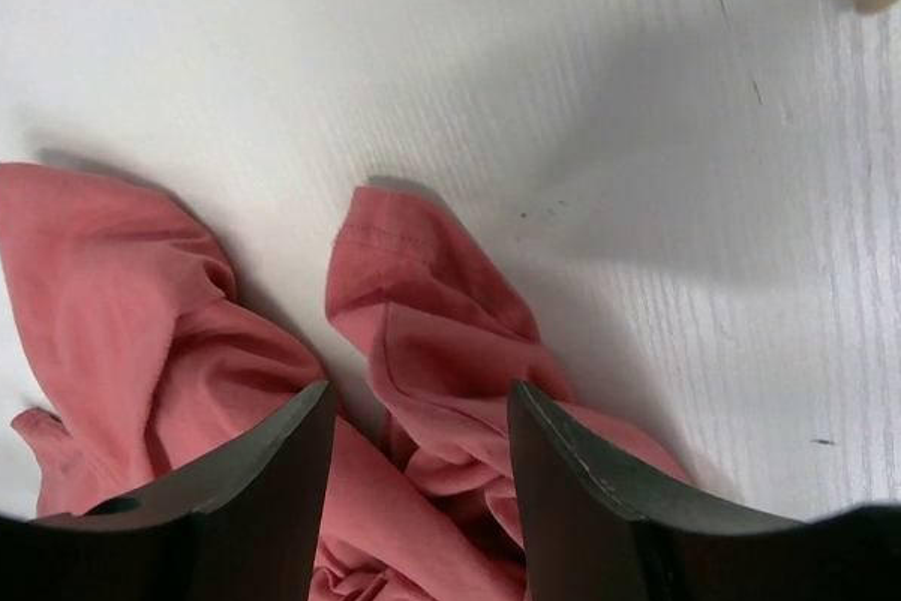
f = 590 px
Question: Forward distance along the approach axis, fingertips to the red cloth @ (156, 369)? Tell me briefly.
Answer: 48 mm in the pointing direction.

Question: left/right distance from the fingertips to the red cloth @ (156, 369)
Tell me briefly.
Answer: About 101 mm to the left.

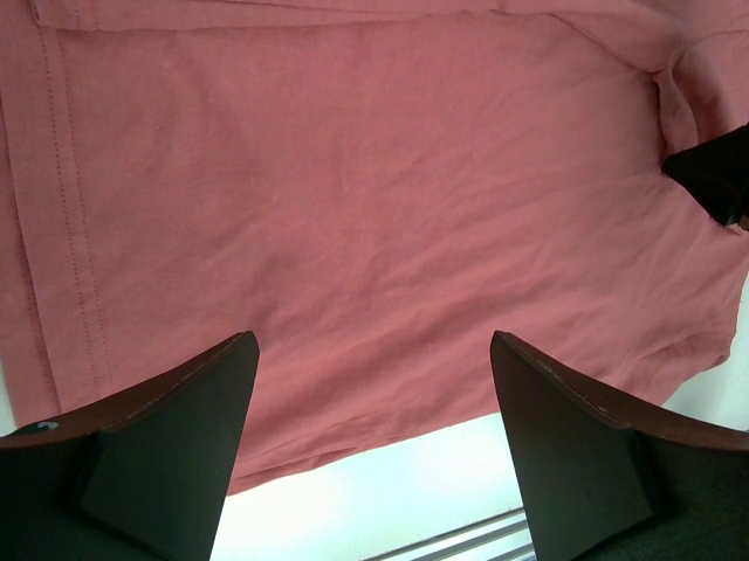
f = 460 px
Question: Forward distance along the approach axis, fingertips to the red cloth @ (370, 193)? Tell me briefly.
Answer: 115 mm in the pointing direction.

Question: left/right distance from the fingertips to the red cloth @ (370, 193)
Tell me briefly.
Answer: About 2 mm to the left.

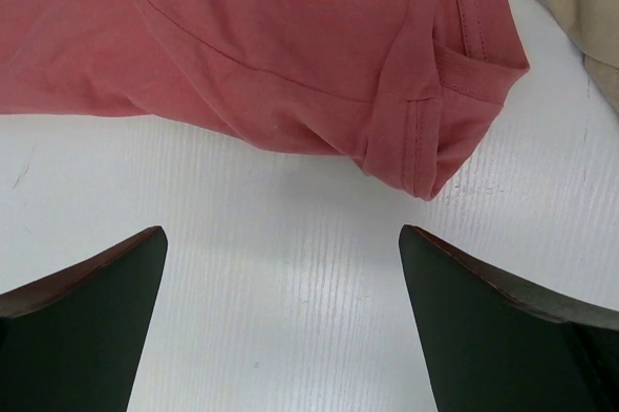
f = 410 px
Question: Forward distance along the approach axis, fingertips to the red cloth @ (363, 47)? Tell me briefly.
Answer: 127 mm in the pointing direction.

Question: left/right distance from the fingertips to the red cloth @ (363, 47)
Tell me briefly.
Answer: About 46 mm to the right.

